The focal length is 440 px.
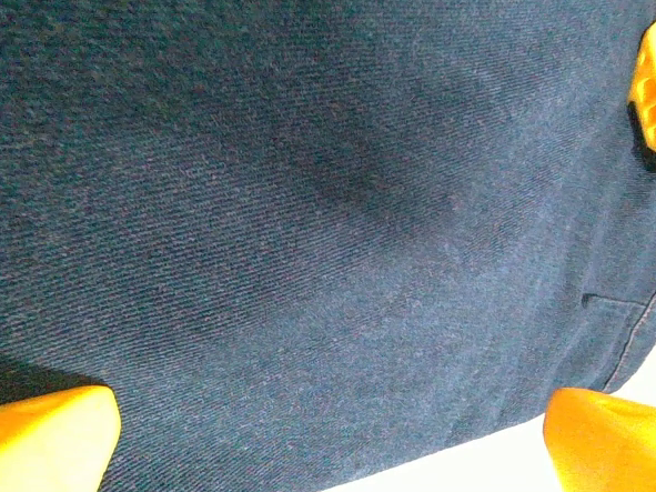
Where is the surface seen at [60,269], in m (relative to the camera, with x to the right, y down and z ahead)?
(-0.051, 0.004, 0.081)

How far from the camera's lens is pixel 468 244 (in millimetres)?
155

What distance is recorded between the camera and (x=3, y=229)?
74 mm

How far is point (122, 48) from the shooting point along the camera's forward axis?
7.7 cm

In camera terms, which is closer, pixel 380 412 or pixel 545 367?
pixel 380 412

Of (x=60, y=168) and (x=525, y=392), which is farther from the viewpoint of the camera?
(x=525, y=392)

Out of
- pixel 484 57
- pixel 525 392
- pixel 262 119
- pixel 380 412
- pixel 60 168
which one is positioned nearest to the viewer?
pixel 60 168

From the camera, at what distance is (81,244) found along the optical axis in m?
0.083

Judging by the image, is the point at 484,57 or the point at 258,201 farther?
the point at 484,57

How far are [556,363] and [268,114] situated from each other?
0.751 ft

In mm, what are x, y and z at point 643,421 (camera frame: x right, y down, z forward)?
(54, 30, 74)

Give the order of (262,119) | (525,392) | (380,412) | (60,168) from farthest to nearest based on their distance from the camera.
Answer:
(525,392) > (380,412) > (262,119) > (60,168)

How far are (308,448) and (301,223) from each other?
0.078 meters

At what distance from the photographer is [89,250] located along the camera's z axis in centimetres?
8.4

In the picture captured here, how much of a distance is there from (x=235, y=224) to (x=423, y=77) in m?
0.067

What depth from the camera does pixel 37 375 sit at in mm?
84

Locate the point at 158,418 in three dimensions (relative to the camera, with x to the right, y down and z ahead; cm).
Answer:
(-4.0, 4.1, 10.2)

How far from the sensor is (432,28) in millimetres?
120

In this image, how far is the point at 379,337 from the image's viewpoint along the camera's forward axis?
14.4 centimetres

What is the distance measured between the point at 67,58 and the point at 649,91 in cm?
25.2

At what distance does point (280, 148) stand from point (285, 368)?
0.202 feet

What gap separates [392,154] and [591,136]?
13.0cm

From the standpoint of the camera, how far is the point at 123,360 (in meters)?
0.092
